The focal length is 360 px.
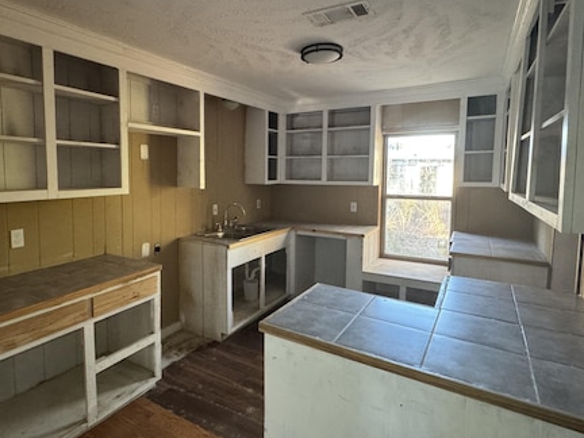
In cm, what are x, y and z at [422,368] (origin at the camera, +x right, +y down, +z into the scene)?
(40, 47, 121)

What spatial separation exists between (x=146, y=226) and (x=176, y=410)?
4.66 ft

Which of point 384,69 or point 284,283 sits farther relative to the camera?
point 284,283

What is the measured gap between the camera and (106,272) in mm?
2223

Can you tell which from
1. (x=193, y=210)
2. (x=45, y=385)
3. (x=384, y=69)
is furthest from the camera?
(x=193, y=210)

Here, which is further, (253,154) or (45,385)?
(253,154)

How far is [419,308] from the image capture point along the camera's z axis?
65.2 inches

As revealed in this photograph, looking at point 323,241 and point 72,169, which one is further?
point 323,241

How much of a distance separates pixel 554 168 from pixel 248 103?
2.76 metres

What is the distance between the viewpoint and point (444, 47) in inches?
96.1

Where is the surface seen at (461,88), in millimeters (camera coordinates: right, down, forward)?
(1569, -1239, 3472)

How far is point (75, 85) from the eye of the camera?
2.28 metres

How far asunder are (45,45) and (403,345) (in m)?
2.29

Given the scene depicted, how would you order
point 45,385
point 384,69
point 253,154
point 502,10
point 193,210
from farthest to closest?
point 253,154 → point 193,210 → point 384,69 → point 45,385 → point 502,10

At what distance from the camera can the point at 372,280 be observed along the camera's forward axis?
3813 millimetres

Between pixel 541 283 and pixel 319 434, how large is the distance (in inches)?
88.1

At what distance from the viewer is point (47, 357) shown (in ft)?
7.76

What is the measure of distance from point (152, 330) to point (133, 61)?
1.88 meters

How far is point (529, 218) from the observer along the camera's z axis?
3581 mm

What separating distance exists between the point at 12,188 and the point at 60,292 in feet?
2.24

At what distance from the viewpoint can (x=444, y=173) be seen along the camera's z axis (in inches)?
156

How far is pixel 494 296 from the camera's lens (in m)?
1.82

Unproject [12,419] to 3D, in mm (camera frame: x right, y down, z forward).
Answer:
(-1620, 1155, 1998)
